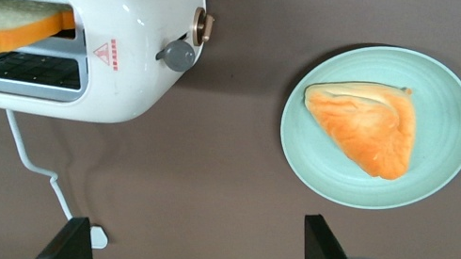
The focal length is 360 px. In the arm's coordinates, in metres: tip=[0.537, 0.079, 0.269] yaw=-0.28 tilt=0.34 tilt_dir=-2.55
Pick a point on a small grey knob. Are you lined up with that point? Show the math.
Small grey knob: at (177, 55)
Going straight down, the gripper lands at: (270, 45)
Offset right in the picture ≈ -0.053 m
Offset up in the picture ≈ 0.030 m (measured parallel to the ground, though from here the point appears below the landing spot)
Picture right, in the arm's axes = (cos(yaw), sin(yaw)) = (cos(-0.28), sin(-0.28)) = (0.961, -0.276)
Picture up, in the arm's axes = (-sin(yaw), cos(yaw)) = (0.276, 0.961)
Move = offset right × picture right + offset up × picture up = -0.053 × (0.961, -0.276) + 0.030 × (0.276, 0.961) = (-0.043, 0.043) m
New position = tip + move = (0.537, 0.079) + (-0.043, 0.043) = (0.494, 0.122) m
Distance to move = √((-0.043)² + 0.043²) = 0.061 m
Lined up (within 0.02 m)? 0.061 ≥ 0.02, so no
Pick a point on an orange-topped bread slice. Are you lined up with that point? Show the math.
Orange-topped bread slice: at (367, 117)
Going straight down, the gripper lands at: (270, 45)
Offset right in the picture ≈ 0.105 m
Offset up in the picture ≈ -0.059 m
Picture right, in the arm's axes = (cos(yaw), sin(yaw)) = (cos(-0.28), sin(-0.28)) = (0.961, -0.276)
Picture up, in the arm's axes = (-sin(yaw), cos(yaw)) = (0.276, 0.961)
Move = offset right × picture right + offset up × picture up = 0.105 × (0.961, -0.276) + (-0.059) × (0.276, 0.961) = (0.085, -0.086) m
New position = tip + move = (0.537, 0.079) + (0.085, -0.086) = (0.622, -0.007) m
Distance to move = √(0.085² + (-0.086)²) = 0.121 m
Lined up (within 0.02 m)? 0.121 ≥ 0.02, so no
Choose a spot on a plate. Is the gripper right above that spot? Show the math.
Plate: at (447, 121)
Going straight down, the gripper lands at: (270, 45)
Offset right in the picture ≈ 0.194 m
Offset up in the picture ≈ -0.073 m
Picture right, in the arm's axes = (cos(yaw), sin(yaw)) = (cos(-0.28), sin(-0.28)) = (0.961, -0.276)
Picture up, in the arm's axes = (-sin(yaw), cos(yaw)) = (0.276, 0.961)
Move = offset right × picture right + offset up × picture up = 0.194 × (0.961, -0.276) + (-0.073) × (0.276, 0.961) = (0.166, -0.124) m
New position = tip + move = (0.537, 0.079) + (0.166, -0.124) = (0.703, -0.045) m
Distance to move = √(0.166² + (-0.124)²) = 0.207 m
Lined up (within 0.02 m)? 0.207 ≥ 0.02, so no
